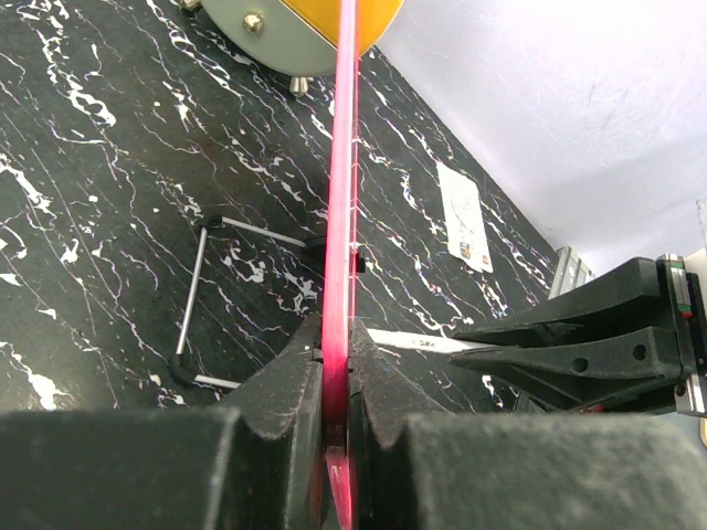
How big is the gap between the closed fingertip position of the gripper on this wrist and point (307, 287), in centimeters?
31.4

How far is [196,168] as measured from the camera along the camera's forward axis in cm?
44.7

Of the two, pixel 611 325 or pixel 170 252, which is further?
pixel 170 252

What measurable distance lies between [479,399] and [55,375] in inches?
16.48

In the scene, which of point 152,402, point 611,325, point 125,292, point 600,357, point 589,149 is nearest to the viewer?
point 600,357

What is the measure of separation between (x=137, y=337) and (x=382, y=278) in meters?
0.273

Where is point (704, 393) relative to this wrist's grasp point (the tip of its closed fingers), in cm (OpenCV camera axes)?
(16.7, 4.0, 7.1)

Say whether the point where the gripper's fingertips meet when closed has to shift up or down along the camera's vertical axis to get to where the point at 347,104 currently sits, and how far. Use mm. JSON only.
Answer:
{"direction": "up", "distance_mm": 70}

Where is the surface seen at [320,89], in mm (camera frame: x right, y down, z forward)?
(-44, -237, 648)

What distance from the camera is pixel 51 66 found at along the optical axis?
0.404 meters

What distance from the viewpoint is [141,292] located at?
358 mm

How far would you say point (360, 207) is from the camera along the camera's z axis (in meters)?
0.573

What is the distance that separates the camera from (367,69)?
0.753m

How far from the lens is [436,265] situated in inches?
24.03

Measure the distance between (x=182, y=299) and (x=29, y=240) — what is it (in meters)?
0.113

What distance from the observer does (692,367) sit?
219 millimetres

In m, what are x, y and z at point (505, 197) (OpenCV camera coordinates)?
(0.263, -0.117, 0.834)

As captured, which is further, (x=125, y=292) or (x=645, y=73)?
(x=645, y=73)

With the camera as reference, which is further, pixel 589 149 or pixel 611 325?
pixel 589 149

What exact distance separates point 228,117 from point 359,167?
17.8 centimetres

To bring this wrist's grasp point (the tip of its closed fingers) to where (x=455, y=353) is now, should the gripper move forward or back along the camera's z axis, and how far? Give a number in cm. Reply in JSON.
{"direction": "forward", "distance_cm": 15.3}

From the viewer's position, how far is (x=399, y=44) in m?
0.819

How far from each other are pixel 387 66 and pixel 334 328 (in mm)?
771

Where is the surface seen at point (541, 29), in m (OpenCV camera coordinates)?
(0.281, -0.352, 0.718)

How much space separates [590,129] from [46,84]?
0.733 metres

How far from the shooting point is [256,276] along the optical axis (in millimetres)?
431

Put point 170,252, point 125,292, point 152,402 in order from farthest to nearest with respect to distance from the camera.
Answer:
1. point 170,252
2. point 125,292
3. point 152,402
